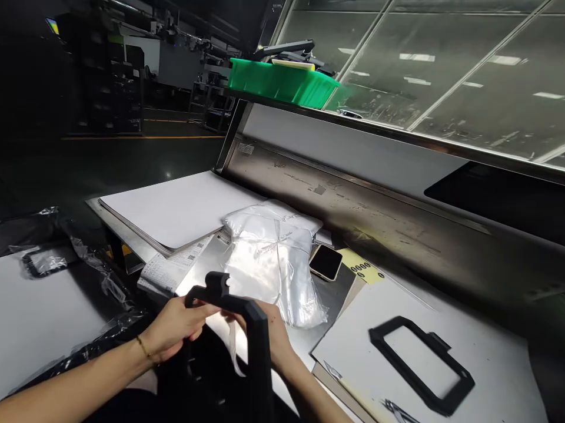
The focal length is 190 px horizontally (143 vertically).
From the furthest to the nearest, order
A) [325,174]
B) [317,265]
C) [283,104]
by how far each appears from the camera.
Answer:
[325,174]
[317,265]
[283,104]

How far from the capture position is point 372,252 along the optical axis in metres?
0.743

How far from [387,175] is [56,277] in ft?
3.598

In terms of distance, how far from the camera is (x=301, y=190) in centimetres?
73.5

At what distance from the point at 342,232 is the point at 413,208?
217 millimetres

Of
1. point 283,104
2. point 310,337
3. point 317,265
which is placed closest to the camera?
point 310,337

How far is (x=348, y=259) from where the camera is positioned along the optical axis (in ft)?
2.219

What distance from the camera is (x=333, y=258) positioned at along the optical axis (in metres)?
0.628

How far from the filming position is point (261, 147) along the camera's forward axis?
72.0 centimetres

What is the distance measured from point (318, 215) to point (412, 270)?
1.112ft

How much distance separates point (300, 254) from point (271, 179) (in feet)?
1.290

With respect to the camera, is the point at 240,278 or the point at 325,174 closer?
the point at 240,278

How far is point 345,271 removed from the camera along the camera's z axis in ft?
2.034

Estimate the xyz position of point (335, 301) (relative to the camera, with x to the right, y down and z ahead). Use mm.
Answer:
(112, 276, 504)

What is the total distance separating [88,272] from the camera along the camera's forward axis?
45.5cm

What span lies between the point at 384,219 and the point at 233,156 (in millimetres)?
606

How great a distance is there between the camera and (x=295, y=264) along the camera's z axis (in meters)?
0.504

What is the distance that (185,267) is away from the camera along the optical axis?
0.379m

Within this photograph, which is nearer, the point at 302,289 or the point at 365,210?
the point at 302,289

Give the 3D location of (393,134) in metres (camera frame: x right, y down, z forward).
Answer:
(0.196, -0.195, 0.435)

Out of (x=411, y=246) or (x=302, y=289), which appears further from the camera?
(x=411, y=246)

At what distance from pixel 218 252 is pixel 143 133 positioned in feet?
12.122

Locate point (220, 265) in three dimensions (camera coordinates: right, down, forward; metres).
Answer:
(-0.145, 0.172, 0.427)
